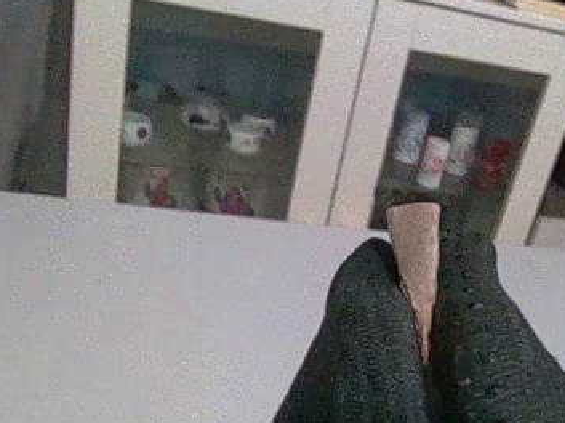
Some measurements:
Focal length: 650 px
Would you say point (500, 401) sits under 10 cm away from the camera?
yes

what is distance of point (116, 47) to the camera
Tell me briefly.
Its depth is about 82.4 cm.

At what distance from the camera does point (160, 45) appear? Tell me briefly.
86.0 cm from the camera.

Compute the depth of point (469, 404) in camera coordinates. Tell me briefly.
I'd estimate 6.2 cm.

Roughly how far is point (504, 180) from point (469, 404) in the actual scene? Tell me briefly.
They're about 102.6 cm apart.

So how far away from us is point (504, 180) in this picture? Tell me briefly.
Maybe 102.7 cm.

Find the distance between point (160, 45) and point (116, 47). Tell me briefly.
Straight line: 6.0 cm.

